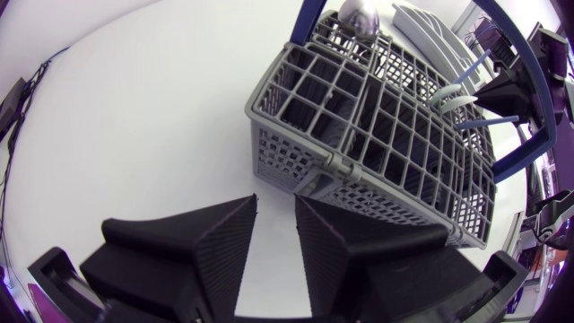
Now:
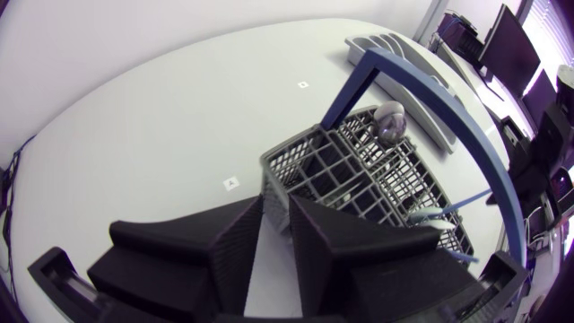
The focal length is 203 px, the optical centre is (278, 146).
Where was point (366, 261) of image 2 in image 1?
on the gripper
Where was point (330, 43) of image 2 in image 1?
[378, 7]
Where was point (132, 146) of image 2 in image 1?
[186, 43]
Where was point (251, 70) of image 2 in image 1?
hidden
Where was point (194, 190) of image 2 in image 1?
[248, 80]
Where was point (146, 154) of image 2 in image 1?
[201, 49]
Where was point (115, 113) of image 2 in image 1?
[169, 20]
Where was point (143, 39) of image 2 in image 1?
out of view
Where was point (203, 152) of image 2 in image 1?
[261, 53]
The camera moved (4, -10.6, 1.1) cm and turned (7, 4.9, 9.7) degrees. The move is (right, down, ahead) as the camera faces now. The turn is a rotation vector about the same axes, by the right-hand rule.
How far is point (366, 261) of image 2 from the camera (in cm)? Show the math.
Same point in image 1: it moves with the camera, so can't triangulate
Depth ≈ 3.8 cm
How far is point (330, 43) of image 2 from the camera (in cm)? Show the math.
Same point in image 1: (378, 7)
Lens distortion: too large to triangulate
Depth ≈ 49.7 cm
